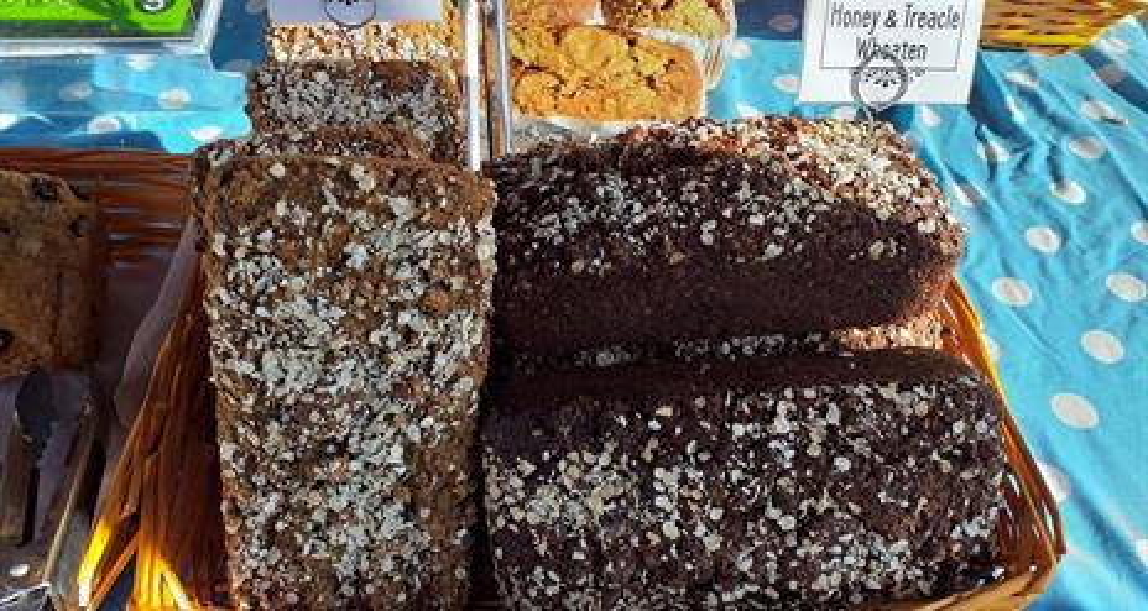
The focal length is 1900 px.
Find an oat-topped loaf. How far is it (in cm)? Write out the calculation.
Pixel: (718, 233)
Endpoints: (501, 248), (951, 218)
Span in pixels = √((951 - 501)² + (248 - 218)²) = 451 px
True span ≈ 20.5 cm
Depth = focal length × true span / span in pixels = 1900 × 20.5 / 451 = 86.4 cm
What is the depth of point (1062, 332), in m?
1.059
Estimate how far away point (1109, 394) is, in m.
1.022
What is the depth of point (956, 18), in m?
0.896
